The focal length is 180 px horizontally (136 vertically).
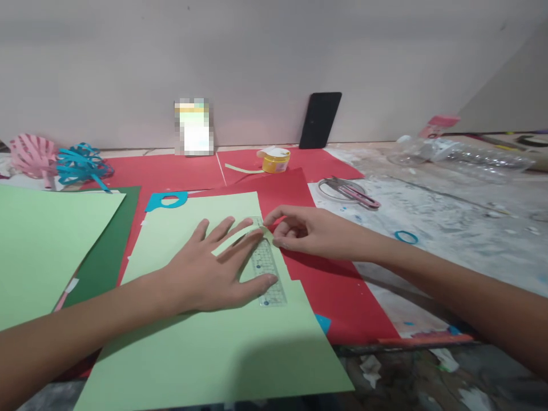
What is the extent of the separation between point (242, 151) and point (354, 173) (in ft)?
0.923

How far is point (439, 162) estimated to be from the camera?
0.544 metres

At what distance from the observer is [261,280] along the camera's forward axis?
0.658 feet

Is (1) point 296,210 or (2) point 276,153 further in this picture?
(2) point 276,153

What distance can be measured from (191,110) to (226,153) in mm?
172

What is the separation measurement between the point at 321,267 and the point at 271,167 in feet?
0.879

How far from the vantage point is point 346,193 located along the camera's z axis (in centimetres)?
38.3

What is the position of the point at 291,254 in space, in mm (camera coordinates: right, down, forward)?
(21, 87, 256)

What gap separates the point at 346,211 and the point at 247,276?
225mm

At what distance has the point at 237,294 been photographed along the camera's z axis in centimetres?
17.8

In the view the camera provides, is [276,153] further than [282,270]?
Yes

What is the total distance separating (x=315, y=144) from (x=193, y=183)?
37.1 cm

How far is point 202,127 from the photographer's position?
1.420 feet

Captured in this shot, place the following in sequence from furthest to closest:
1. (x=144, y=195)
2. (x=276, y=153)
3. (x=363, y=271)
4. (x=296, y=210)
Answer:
(x=276, y=153)
(x=144, y=195)
(x=363, y=271)
(x=296, y=210)

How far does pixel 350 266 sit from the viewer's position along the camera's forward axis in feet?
0.860

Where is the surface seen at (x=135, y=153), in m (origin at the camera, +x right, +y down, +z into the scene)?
(-0.370, -0.192, 0.412)

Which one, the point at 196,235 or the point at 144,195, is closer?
the point at 196,235

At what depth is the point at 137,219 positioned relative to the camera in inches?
9.67

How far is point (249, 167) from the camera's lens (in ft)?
1.414

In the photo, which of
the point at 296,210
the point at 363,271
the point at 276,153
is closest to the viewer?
the point at 296,210

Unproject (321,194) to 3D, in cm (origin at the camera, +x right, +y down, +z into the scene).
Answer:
(8.6, -2.8, 38.0)

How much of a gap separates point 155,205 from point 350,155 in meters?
0.509

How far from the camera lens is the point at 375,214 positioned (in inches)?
14.13
